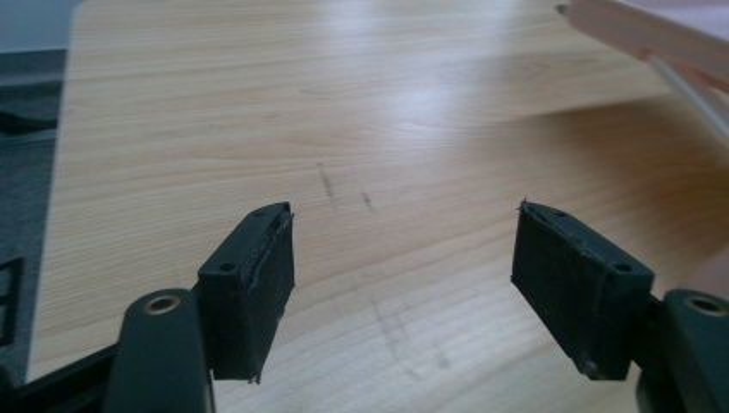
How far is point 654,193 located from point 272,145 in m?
0.28

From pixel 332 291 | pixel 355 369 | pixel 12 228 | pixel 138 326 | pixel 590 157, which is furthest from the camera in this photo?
pixel 12 228

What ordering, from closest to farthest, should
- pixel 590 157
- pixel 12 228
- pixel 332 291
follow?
1. pixel 332 291
2. pixel 590 157
3. pixel 12 228

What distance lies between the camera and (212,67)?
0.996 feet

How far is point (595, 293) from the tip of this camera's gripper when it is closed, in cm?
5.5

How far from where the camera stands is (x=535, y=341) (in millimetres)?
189

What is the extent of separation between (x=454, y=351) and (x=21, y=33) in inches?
65.29

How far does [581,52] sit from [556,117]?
0.495 feet

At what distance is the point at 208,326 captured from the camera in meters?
0.07

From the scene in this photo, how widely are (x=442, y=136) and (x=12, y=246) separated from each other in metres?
0.98

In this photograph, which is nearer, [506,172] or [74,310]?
[74,310]

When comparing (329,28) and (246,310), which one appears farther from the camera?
(329,28)

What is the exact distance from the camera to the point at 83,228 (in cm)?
19.8

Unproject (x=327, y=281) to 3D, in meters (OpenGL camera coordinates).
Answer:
(-0.020, -0.039, -0.196)

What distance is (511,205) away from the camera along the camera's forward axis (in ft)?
0.82

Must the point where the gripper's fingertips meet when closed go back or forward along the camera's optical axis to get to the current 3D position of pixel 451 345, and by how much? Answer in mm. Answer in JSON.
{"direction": "forward", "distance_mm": 69}

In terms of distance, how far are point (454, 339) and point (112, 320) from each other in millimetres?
162

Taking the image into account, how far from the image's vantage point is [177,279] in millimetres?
186

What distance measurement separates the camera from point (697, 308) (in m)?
0.06

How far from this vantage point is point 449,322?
0.19 m

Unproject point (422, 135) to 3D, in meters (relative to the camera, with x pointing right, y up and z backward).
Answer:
(0.043, 0.054, -0.283)

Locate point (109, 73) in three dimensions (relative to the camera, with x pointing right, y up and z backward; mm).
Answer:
(-197, 103, -285)

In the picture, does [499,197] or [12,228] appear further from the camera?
[12,228]

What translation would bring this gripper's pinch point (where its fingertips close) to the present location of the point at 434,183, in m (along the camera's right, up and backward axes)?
(0.037, 0.023, -0.139)

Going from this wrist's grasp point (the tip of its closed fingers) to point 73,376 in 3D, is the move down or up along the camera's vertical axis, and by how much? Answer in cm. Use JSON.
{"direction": "down", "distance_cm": 2.0}

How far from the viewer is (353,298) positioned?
191mm

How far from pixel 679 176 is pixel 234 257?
35.6 centimetres
